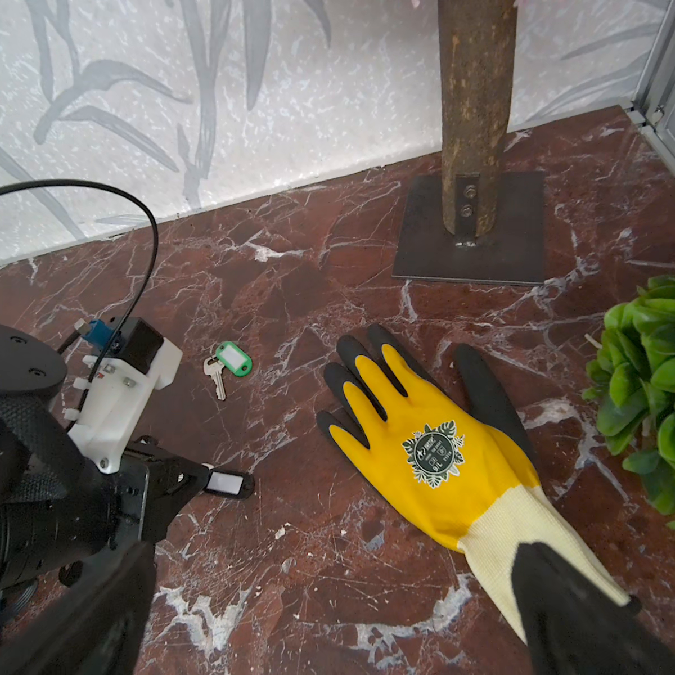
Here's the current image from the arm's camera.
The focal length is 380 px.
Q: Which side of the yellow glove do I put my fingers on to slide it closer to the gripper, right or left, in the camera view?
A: right
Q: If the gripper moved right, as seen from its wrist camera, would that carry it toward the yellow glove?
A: yes
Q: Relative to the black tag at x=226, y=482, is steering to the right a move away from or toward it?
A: away from
